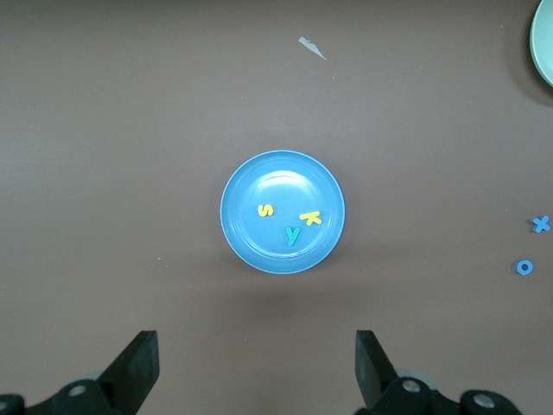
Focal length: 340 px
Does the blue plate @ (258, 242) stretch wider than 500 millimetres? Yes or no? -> No
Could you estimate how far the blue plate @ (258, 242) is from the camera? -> 0.551 metres
